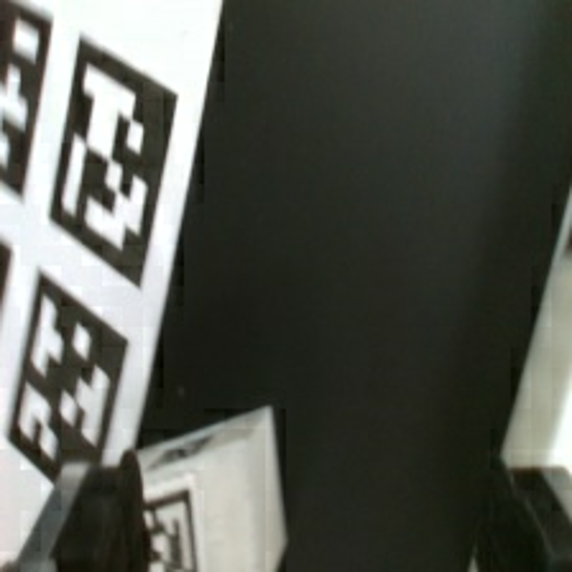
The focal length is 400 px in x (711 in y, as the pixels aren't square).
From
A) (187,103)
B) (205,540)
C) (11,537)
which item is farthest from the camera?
(11,537)

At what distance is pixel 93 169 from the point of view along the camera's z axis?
17.0cm

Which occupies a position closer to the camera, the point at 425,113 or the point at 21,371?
the point at 425,113

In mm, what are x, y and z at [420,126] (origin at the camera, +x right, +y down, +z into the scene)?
(46, -31, 143)

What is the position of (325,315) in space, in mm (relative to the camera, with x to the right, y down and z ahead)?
(13, 7, 151)

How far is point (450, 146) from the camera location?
14.1 cm

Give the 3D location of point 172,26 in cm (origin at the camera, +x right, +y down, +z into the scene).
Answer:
(-4.7, -5.7, 16.1)

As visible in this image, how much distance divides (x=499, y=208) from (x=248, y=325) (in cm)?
9.2

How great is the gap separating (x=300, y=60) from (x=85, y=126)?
0.092 metres

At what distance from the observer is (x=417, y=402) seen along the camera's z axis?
14.5cm

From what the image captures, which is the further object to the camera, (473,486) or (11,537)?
(11,537)

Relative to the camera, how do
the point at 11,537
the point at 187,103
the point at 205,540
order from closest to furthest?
the point at 205,540
the point at 187,103
the point at 11,537

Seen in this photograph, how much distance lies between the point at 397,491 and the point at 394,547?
0.012 meters

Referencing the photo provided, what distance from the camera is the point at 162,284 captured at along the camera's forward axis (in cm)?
16.4

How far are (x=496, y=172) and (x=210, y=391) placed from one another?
0.114m

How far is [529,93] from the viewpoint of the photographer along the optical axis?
0.444 feet

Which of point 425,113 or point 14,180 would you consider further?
point 14,180

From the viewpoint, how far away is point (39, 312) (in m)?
0.176

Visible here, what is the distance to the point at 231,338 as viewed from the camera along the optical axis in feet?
0.521

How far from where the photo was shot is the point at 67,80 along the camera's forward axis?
17.1 centimetres

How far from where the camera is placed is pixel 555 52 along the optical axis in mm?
134

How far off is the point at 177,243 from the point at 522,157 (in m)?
0.127

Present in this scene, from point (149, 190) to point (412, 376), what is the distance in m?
0.111
